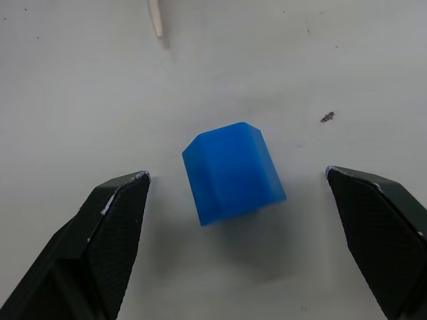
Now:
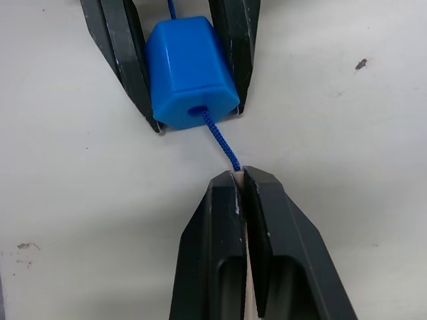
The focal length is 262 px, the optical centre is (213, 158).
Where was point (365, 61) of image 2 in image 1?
[332, 114]
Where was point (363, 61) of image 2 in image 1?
[331, 114]
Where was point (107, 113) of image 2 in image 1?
[75, 139]
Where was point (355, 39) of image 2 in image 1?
[327, 89]
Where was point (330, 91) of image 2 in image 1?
[289, 142]
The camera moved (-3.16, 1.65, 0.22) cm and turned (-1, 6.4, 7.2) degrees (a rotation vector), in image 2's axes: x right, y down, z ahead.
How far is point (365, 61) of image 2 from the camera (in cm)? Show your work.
Same point in image 1: (332, 114)
Lens distortion: small
With the camera's turn undone = (332, 114) rotated by (1, -6.4, -7.2) degrees = (292, 99)
Parallax in x = 292 - 365 = -73 px
Pixels from centre = 292 - 213 = 79 px
Depth = (focal length * move right - pixels from centre * move ahead) / parallax = (262 * (-3.16) - 79 * 0.22) / (-73) = (-827.92 - 17.38) / (-73) = -845.3 / (-73) = 11.6 cm
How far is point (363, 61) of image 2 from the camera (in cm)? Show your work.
Same point in image 1: (331, 114)
Lens distortion: small
With the camera's turn undone = (331, 114) rotated by (1, -6.4, -7.2) degrees = (291, 99)
Parallax in x = 291 - 363 = -72 px
Pixels from centre = 291 - 213 = 78 px
Depth = (focal length * move right - pixels from centre * move ahead) / parallax = (262 * (-3.16) - 78 * 0.22) / (-72) = (-827.92 - 17.16) / (-72) = -845.08 / (-72) = 11.7 cm
